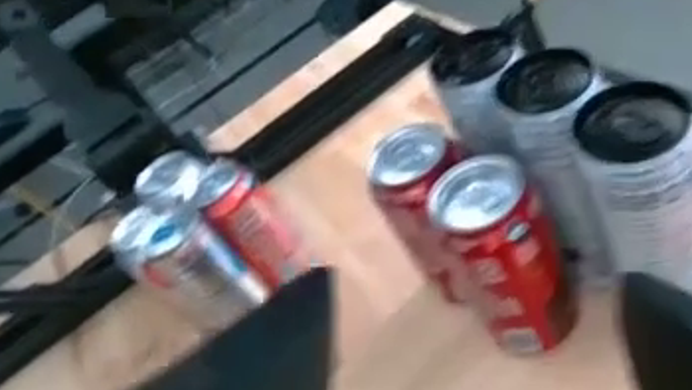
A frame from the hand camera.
The distance between the lens and the silver can near 639,127 is 11.6 in.
The red Coca-Cola can near 485,206 sits 9.2 in from the gripper's fingertips.
The lateral move that lines the hand up with the silver can near 639,127 is 3.3 in to the right.
